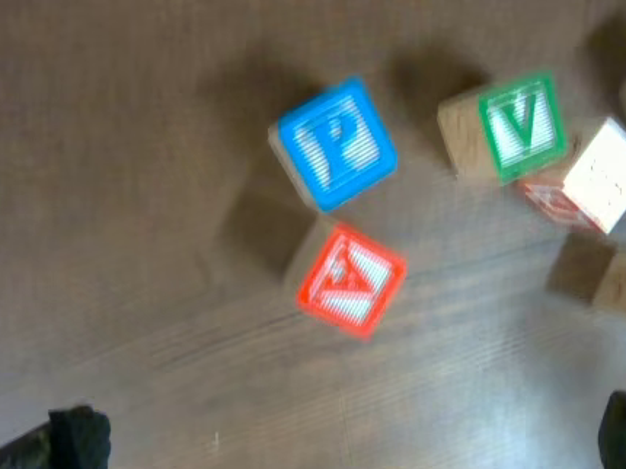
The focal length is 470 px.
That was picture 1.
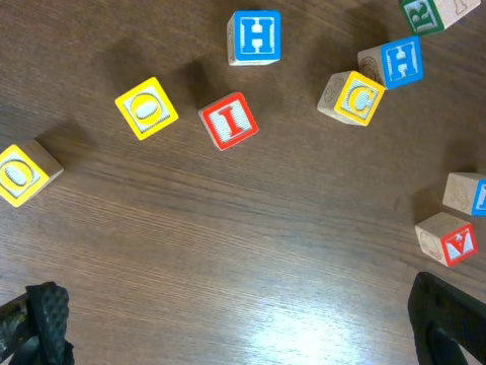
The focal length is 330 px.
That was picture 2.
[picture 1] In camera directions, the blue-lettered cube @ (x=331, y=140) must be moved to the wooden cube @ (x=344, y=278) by 0.4 centimetres right, 4.4 centimetres down and 1.0 centimetres forward.
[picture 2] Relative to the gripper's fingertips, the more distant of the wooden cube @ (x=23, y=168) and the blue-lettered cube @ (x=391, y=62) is the blue-lettered cube.
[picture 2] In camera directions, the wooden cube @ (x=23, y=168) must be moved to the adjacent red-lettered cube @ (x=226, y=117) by 12.9 centimetres right, 3.5 centimetres up and 1.1 centimetres forward.
